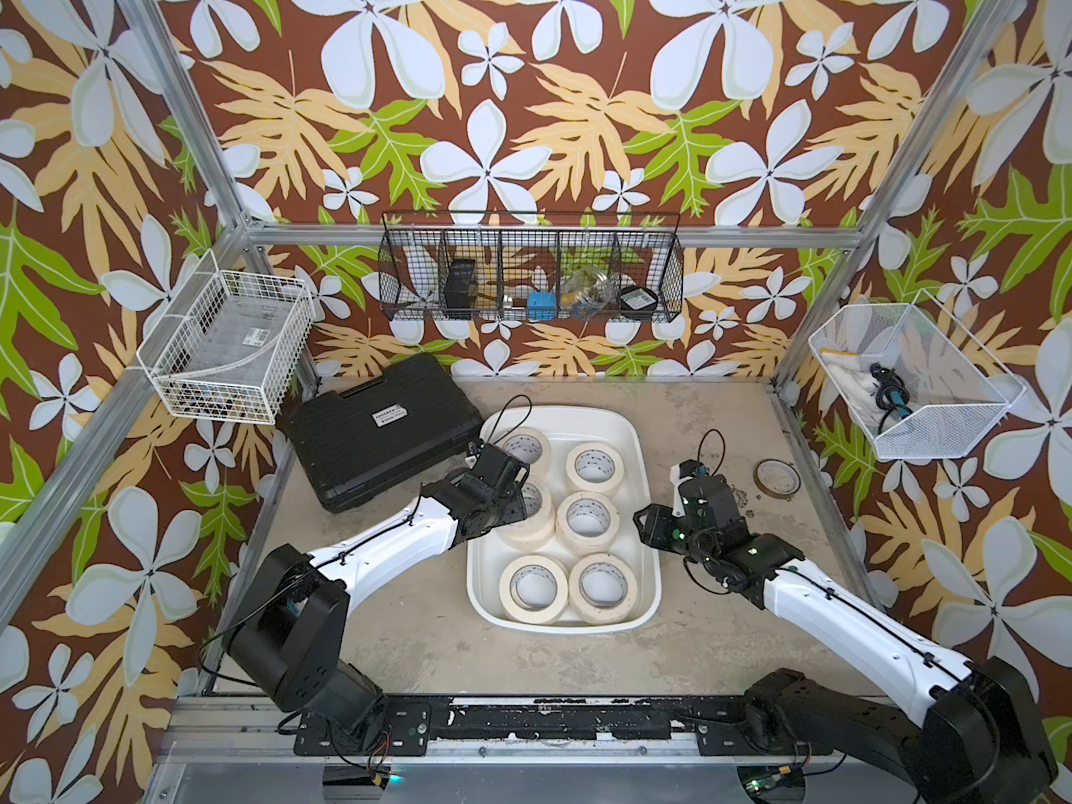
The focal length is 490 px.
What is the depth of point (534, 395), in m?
1.210
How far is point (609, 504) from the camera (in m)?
0.928
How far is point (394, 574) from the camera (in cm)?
52.8
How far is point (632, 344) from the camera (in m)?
1.198
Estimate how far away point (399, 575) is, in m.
0.542
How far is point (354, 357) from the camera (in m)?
1.237
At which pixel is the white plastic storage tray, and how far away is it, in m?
(583, 557), 0.868 m
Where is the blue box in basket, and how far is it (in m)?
(542, 305), 0.969 m
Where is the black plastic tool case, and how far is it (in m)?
(370, 435), 1.051 m
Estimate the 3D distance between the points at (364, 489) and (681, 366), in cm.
82.3
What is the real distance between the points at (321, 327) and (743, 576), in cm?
102.3
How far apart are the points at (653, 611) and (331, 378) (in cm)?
95.6
